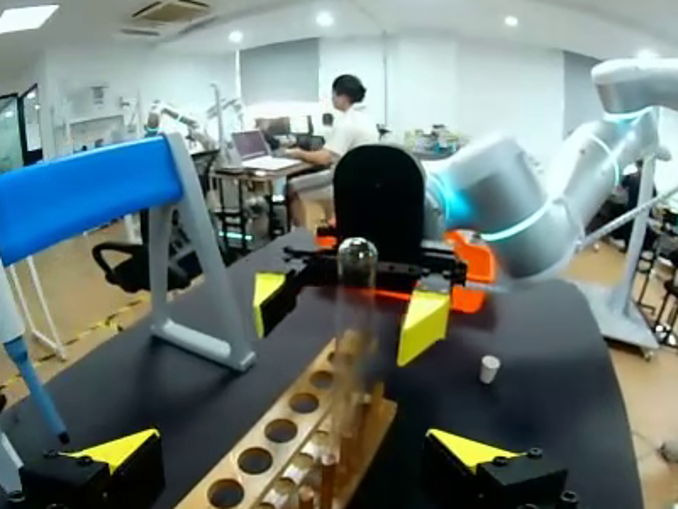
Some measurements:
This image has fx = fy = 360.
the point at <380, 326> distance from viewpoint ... 19.6 in
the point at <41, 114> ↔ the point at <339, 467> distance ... 201.4 in
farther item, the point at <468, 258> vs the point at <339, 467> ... the point at <468, 258>
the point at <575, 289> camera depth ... 25.6 in
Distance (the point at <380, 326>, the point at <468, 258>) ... 9.4 in
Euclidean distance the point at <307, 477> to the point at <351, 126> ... 93.8 in
